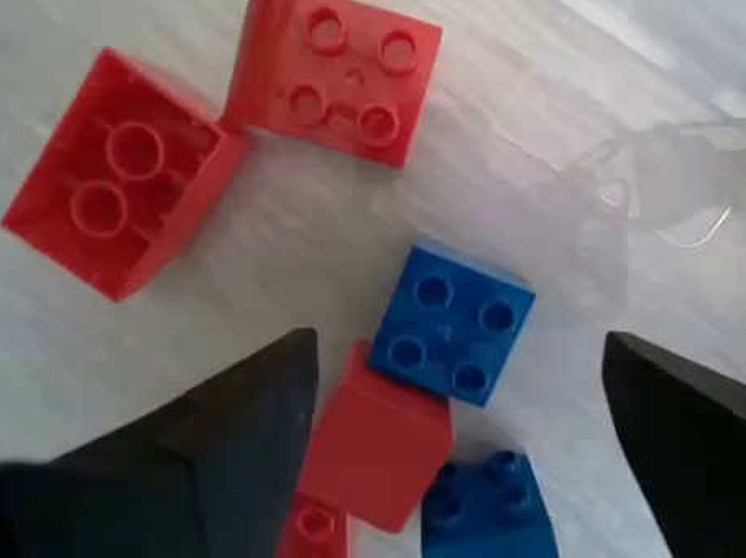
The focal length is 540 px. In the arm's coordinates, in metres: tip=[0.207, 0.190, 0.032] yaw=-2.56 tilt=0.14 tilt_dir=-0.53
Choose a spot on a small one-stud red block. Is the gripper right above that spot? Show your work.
Small one-stud red block: pixel (382, 435)
Where the gripper would land: (462, 321)
Error right in the picture ≈ -0.018 m
Error up in the picture ≈ -0.025 m
Picture right, in the arm's axes = (cos(yaw), sin(yaw)) = (cos(-2.56), sin(-2.56)) = (-0.836, -0.549)
Picture up, in the arm's axes = (-sin(yaw), cos(yaw)) = (0.549, -0.836)
Move = error right × picture right + error up × picture up = -0.018 × (-0.836, -0.549) + (-0.025) × (0.549, -0.836) = (0.001, 0.031) m
Target = tip + move = (0.207, 0.190) + (0.001, 0.031) = (0.208, 0.221) m
Distance to move = √(0.001² + 0.031²) = 0.031 m
Lined up (within 0.02 m)? 0.031 ≥ 0.02, so no
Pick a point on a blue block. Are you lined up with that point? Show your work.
Blue block: pixel (459, 306)
Where the gripper would land: (462, 321)
Error right in the picture ≈ -0.001 m
Error up in the picture ≈ 0.004 m
Picture right, in the arm's axes = (cos(yaw), sin(yaw)) = (cos(-2.56), sin(-2.56)) = (-0.836, -0.549)
Picture up, in the arm's axes = (-sin(yaw), cos(yaw)) = (0.549, -0.836)
Move = error right × picture right + error up × picture up = -0.001 × (-0.836, -0.549) + 0.004 × (0.549, -0.836) = (0.003, -0.003) m
Target = tip + move = (0.207, 0.190) + (0.003, -0.003) = (0.210, 0.187) m
Distance to move = √(0.003² + (-0.003)²) = 0.004 m
Lined up (within 0.02 m)? 0.004 < 0.02, so yes
